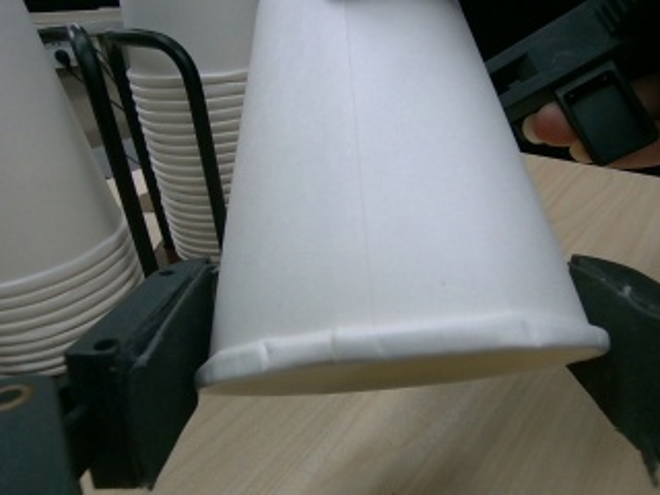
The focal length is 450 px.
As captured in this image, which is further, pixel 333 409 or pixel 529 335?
pixel 333 409

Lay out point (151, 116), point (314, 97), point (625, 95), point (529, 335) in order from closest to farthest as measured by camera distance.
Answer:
1. point (529, 335)
2. point (314, 97)
3. point (625, 95)
4. point (151, 116)

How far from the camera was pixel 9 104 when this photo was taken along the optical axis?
0.15 meters

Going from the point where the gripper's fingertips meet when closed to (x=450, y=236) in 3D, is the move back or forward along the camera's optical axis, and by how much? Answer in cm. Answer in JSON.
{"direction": "back", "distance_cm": 4.5}

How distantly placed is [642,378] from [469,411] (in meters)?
0.11

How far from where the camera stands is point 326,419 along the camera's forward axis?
169mm

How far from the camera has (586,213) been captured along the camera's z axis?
300mm

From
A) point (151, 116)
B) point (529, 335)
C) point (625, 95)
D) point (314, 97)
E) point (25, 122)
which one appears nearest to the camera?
point (529, 335)

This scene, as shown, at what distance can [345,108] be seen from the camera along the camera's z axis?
7.9cm

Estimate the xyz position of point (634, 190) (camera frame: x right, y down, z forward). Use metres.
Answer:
(0.234, -0.044, 0.330)

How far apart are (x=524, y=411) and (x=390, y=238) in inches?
5.26

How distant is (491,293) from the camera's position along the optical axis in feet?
0.21

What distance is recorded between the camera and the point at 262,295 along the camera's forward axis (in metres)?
0.07

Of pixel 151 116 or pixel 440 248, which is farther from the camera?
pixel 151 116

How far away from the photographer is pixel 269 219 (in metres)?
0.08

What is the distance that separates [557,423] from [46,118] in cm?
21.1

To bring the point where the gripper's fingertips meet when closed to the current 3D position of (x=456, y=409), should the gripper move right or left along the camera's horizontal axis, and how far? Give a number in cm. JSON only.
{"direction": "right", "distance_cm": 3.3}

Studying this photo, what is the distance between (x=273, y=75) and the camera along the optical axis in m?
0.09

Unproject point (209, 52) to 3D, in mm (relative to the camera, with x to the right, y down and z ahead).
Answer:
(-50, -82, 190)

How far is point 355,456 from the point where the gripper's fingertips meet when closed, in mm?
78

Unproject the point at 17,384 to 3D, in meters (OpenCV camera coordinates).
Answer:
(-0.043, 0.019, 0.064)

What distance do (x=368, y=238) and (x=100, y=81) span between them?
135 mm

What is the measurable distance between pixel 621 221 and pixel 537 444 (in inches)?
7.96

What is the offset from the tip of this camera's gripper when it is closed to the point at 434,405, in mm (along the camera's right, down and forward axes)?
(24, 54, 58)

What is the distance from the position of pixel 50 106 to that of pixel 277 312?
0.460 feet

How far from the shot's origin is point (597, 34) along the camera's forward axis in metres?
0.13

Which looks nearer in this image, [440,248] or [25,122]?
[440,248]
